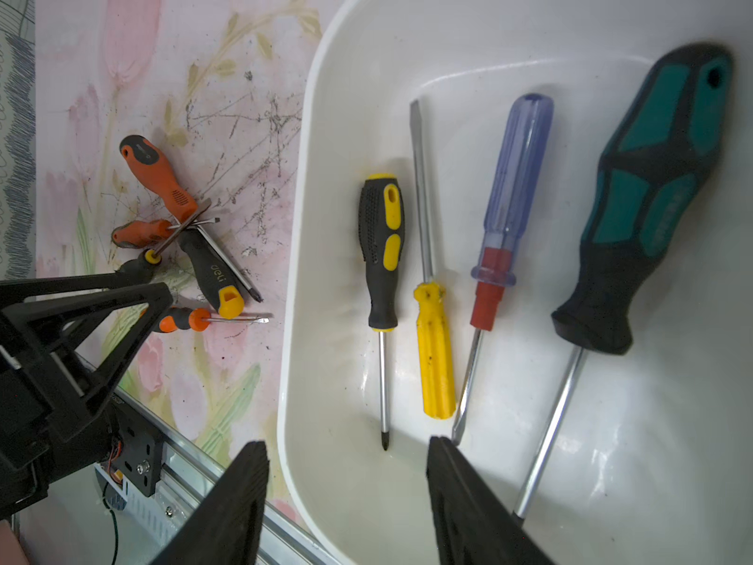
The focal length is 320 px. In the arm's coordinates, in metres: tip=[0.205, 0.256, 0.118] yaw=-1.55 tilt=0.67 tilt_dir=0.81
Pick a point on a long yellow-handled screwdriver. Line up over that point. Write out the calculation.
Long yellow-handled screwdriver: pixel (435, 348)
Spot straight below the gripper: (427, 374)
Error right in the picture ≈ 0.003 m
Error up in the picture ≈ 0.014 m
Picture right, in the arm's axes = (cos(yaw), sin(yaw)) = (cos(-1.55), sin(-1.55)) = (0.021, -1.000)
Picture up, in the arm's axes = (-sin(yaw), cos(yaw)) = (1.000, 0.021)
Move = error right × picture right + error up × picture up = 0.003 × (0.021, -1.000) + 0.014 × (1.000, 0.021) = (0.014, -0.003) m
Target = tip + move = (0.205, 0.256) + (0.014, -0.003) = (0.219, 0.253) m
Distance to move = √(0.014² + (-0.003)²) = 0.014 m
Already lined up (within 0.02 m)? 0.014 < 0.02, so yes
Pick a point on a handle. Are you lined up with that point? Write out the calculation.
Handle: pixel (660, 154)
Spot straight below the gripper: (427, 374)
Error right in the picture ≈ 0.087 m
Error up in the picture ≈ 0.090 m
Picture right, in the arm's axes = (cos(yaw), sin(yaw)) = (cos(-1.55), sin(-1.55)) = (0.021, -1.000)
Picture up, in the arm's axes = (-sin(yaw), cos(yaw)) = (1.000, 0.021)
Move = error right × picture right + error up × picture up = 0.087 × (0.021, -1.000) + 0.090 × (1.000, 0.021) = (0.092, -0.085) m
Target = tip + move = (0.205, 0.256) + (0.092, -0.085) = (0.297, 0.171) m
Distance to move = √(0.092² + (-0.085)²) = 0.125 m
Lined up (within 0.02 m)? 0.125 ≥ 0.02, so no
